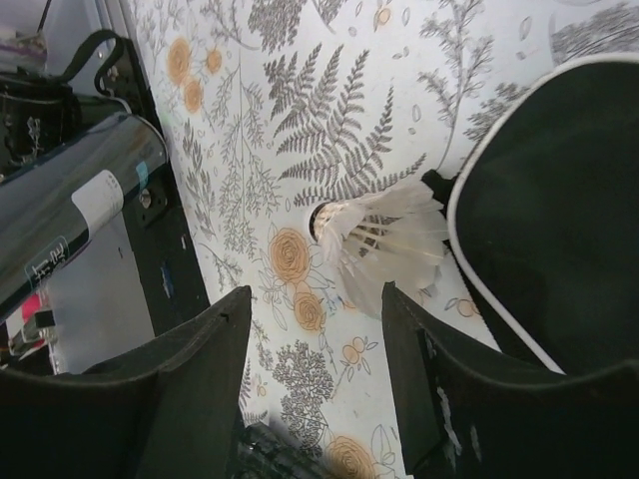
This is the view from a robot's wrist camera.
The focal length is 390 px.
### Suppose the black shuttlecock tube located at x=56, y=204 gets nudged to the right in the picture; would it end up more centred?
yes

### Counting sideways only, which of the black shuttlecock tube or the white shuttlecock sits farther from the left side of the frame?
the white shuttlecock

